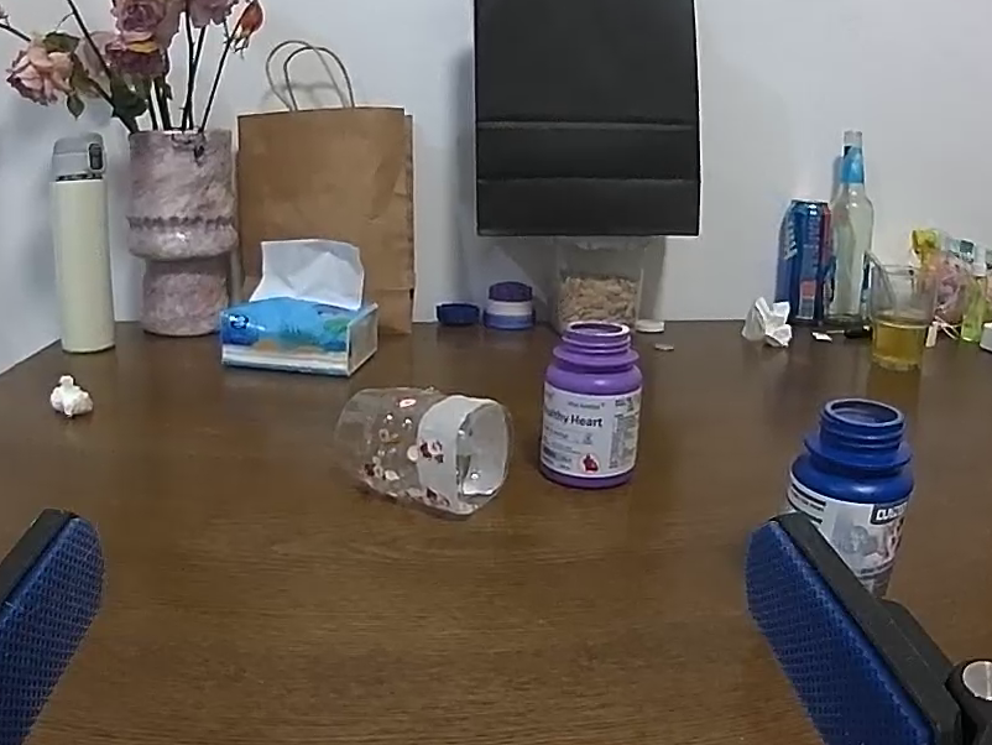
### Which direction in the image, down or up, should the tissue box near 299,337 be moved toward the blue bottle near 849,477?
Down.

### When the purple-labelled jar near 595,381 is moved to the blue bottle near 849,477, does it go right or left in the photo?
Right.

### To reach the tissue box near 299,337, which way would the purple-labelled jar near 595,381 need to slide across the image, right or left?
Left.

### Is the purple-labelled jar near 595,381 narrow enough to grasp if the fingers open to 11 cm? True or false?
True.

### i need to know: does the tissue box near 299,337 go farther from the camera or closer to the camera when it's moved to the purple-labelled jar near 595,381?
Closer.

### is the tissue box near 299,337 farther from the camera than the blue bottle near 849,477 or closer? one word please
Farther.

